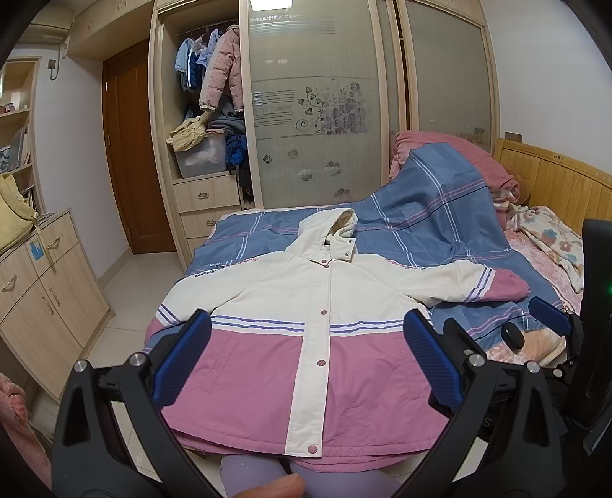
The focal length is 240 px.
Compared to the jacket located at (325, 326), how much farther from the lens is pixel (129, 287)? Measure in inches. 40.7
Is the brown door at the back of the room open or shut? The brown door is shut.
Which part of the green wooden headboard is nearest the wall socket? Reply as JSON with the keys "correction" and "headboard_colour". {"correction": "The wooden headboard is not green; it is a yellowish-brown wood colour.", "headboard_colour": "yellowish brown"}
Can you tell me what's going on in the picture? A pink and white hooded jacket is laid out flat on a bed in a bedroom, with my grippers on either side of it and a wardrobe behind.
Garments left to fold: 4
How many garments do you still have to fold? 4 garments
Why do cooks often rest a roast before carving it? Resting helps the meat hold on to its juices when it is cut.
